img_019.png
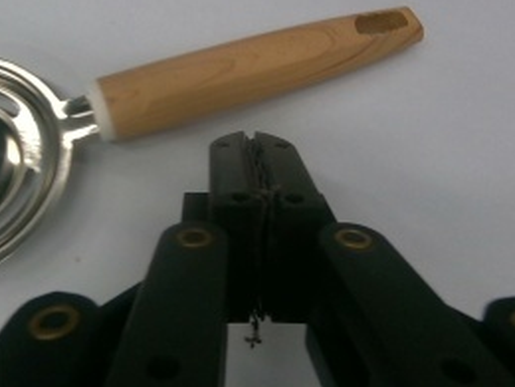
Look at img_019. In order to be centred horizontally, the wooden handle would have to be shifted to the right.
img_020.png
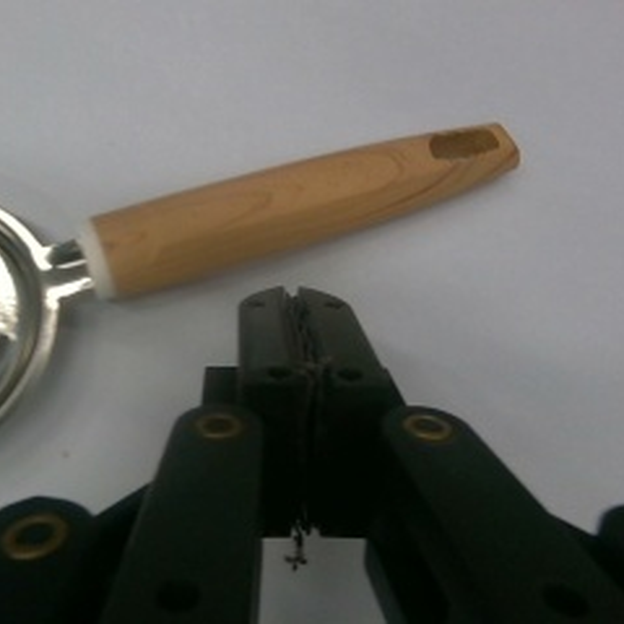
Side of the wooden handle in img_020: left.
